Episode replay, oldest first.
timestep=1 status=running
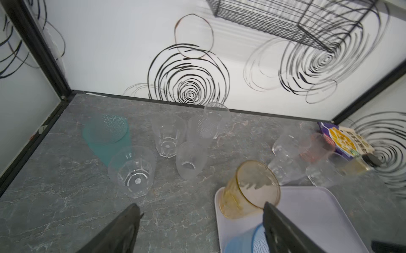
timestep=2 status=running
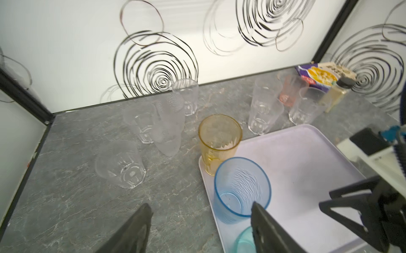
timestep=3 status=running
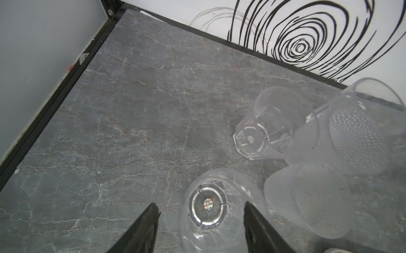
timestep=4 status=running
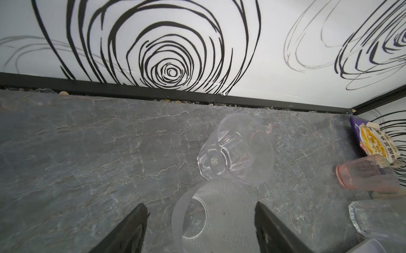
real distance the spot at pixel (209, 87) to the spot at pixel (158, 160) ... 188 millimetres
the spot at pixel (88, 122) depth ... 198 millimetres
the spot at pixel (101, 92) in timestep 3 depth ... 235 millimetres
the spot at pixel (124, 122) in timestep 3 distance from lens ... 226 millimetres
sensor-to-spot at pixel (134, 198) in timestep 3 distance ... 196 millimetres
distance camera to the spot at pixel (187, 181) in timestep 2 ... 358 millimetres
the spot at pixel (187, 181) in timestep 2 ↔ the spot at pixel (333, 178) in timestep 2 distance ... 368 millimetres
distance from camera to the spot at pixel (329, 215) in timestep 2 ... 242 millimetres
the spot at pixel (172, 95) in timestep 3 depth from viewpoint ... 253 millimetres
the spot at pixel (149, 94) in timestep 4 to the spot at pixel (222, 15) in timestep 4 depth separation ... 65 millimetres
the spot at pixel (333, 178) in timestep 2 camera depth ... 356 millimetres
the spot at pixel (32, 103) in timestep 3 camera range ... 244 millimetres
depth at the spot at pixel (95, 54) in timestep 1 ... 447 millimetres
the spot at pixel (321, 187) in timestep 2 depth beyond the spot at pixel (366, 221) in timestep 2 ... 150 millimetres
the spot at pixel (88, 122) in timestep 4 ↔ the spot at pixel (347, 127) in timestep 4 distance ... 715 millimetres
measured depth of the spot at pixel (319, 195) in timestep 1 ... 431 millimetres
